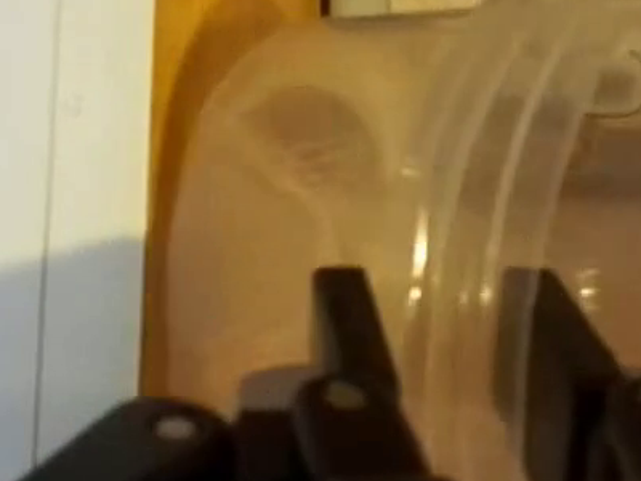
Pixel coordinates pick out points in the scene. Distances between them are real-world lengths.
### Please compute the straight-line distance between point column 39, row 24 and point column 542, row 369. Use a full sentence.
The real-world distance between point column 39, row 24 and point column 542, row 369 is approximately 0.115 metres.

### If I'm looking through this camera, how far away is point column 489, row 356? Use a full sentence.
The estimated depth of point column 489, row 356 from the camera is 0.170 metres.

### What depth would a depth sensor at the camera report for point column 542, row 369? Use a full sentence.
In this image, the depth of point column 542, row 369 is roughly 0.146 metres.

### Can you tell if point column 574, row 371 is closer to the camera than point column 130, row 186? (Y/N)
Y

